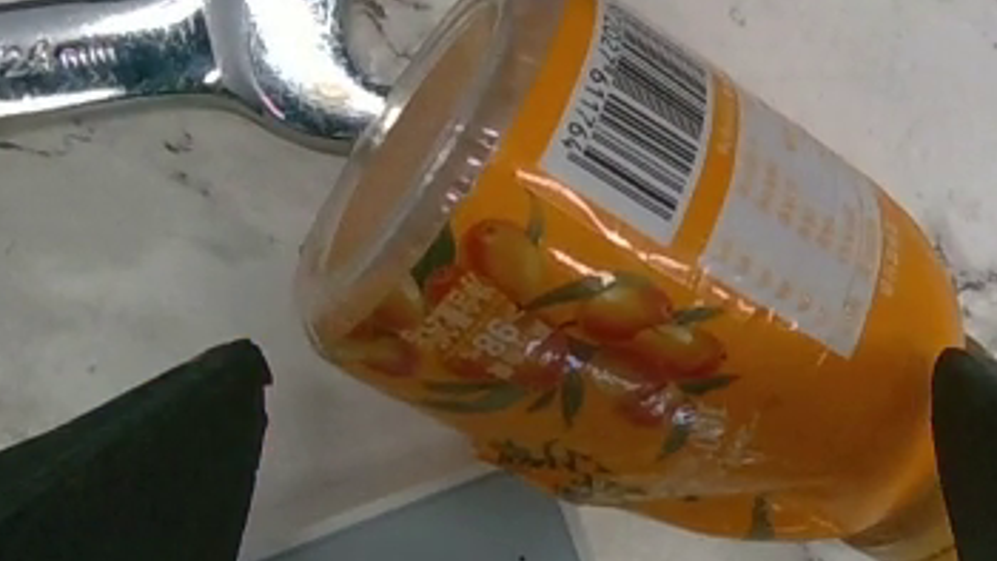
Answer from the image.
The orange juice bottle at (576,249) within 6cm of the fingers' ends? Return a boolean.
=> true
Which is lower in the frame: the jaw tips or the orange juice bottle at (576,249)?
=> the jaw tips
